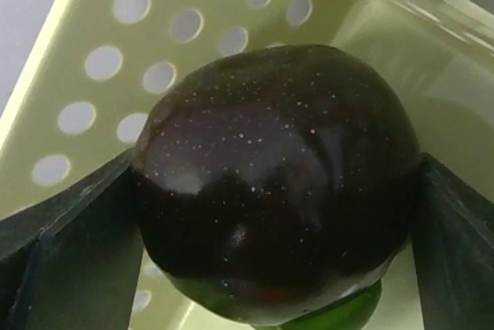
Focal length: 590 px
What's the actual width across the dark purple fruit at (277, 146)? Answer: Just about 6.1 centimeters.
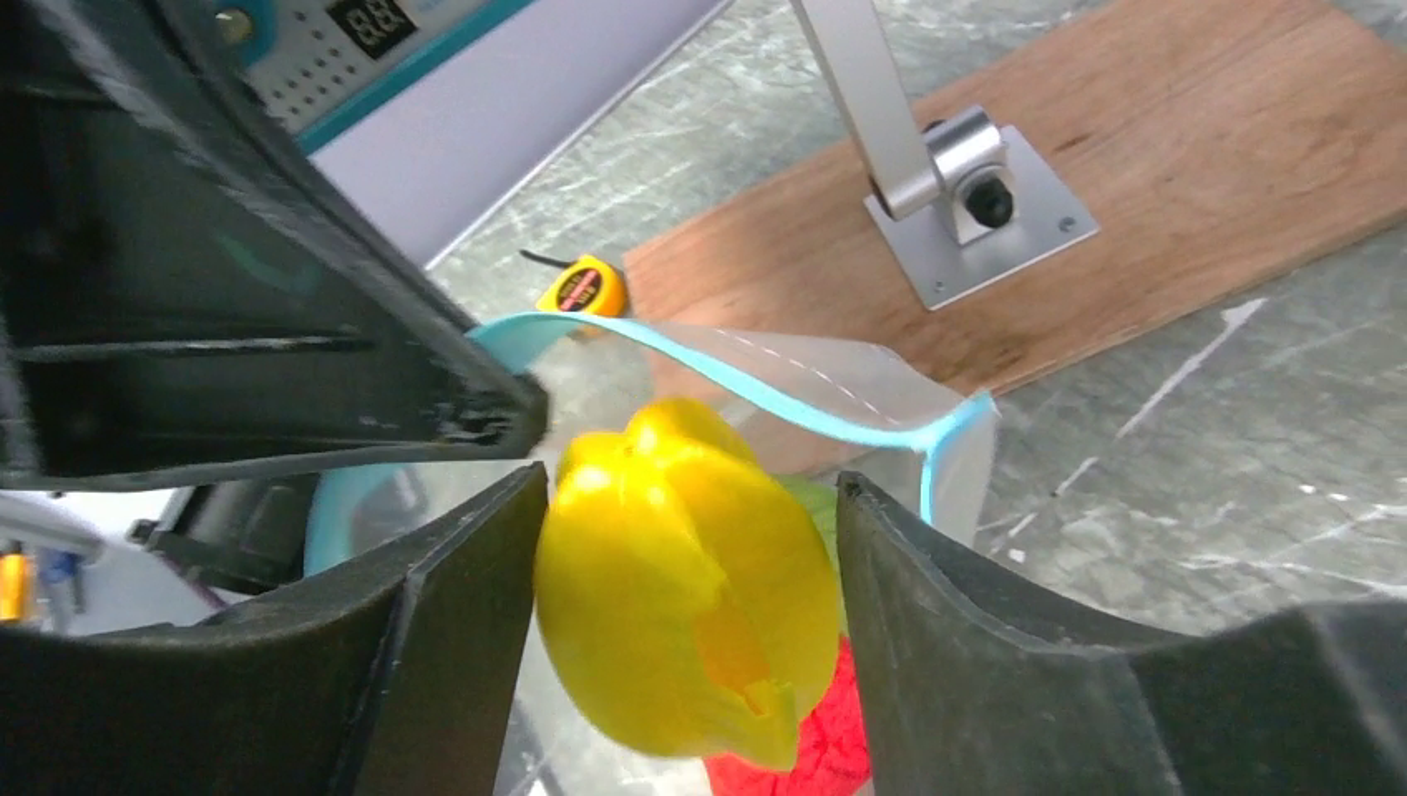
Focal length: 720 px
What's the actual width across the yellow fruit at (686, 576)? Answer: Just about 5.7 centimeters.
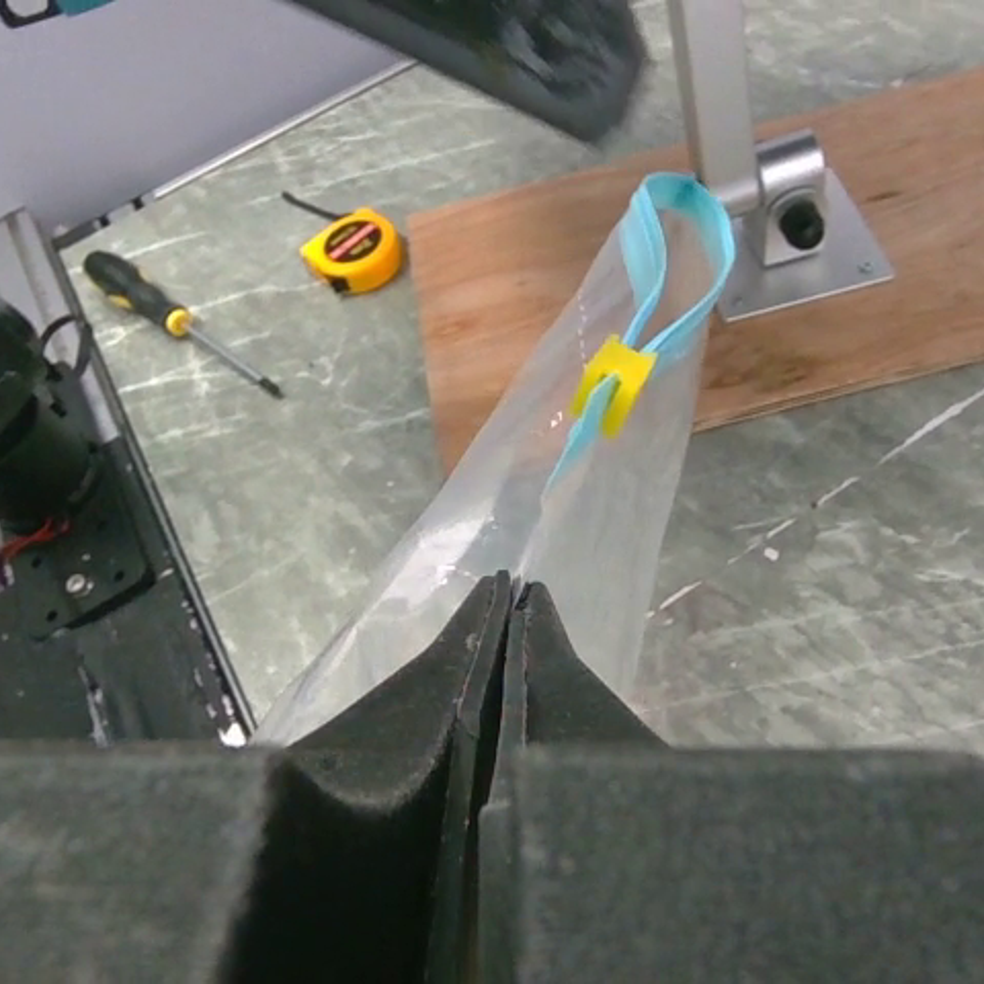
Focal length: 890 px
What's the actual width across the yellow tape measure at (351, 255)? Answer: Just about 5.8 centimeters.
